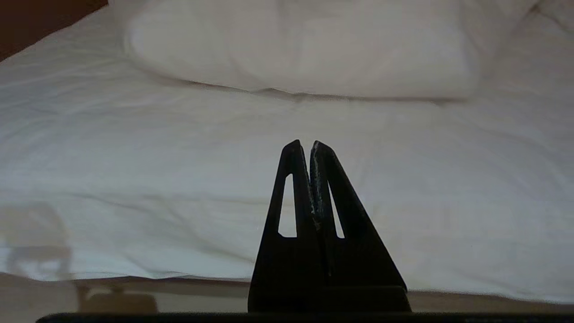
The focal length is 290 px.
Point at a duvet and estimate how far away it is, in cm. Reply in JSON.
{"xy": [305, 54], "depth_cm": 49.6}
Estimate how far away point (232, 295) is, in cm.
82.5
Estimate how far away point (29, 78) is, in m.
0.680
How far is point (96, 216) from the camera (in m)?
0.520
